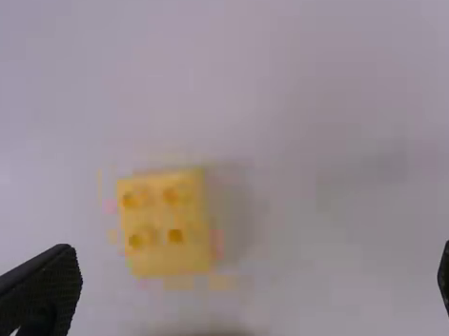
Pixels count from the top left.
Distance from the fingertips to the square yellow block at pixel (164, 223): 5.6 centimetres.
